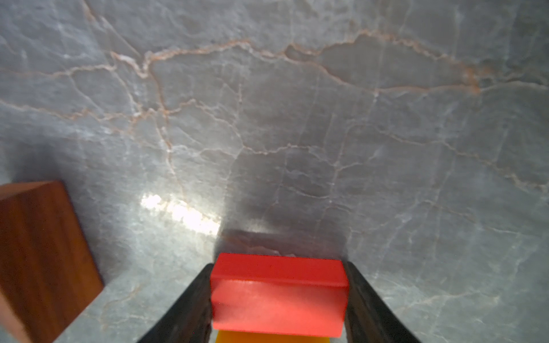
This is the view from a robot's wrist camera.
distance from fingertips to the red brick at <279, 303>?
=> Around 0.014 m
